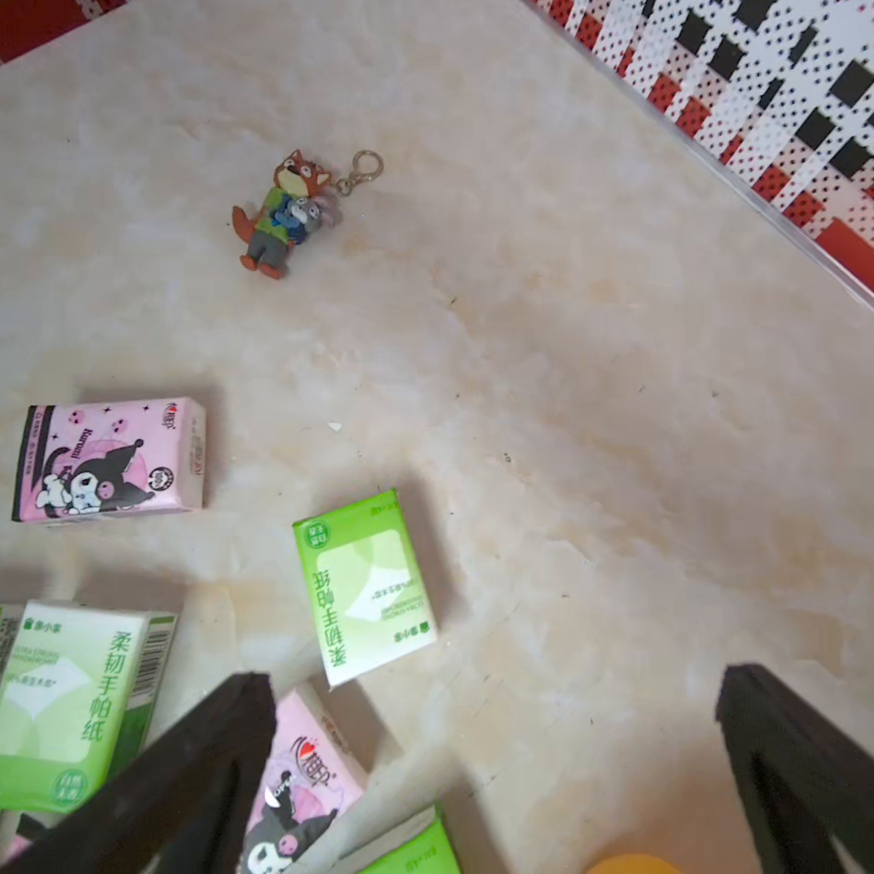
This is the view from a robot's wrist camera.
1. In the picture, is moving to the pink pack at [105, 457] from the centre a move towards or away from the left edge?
towards
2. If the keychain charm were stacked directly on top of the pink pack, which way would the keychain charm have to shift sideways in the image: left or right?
left
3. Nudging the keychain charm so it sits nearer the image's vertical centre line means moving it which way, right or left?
right
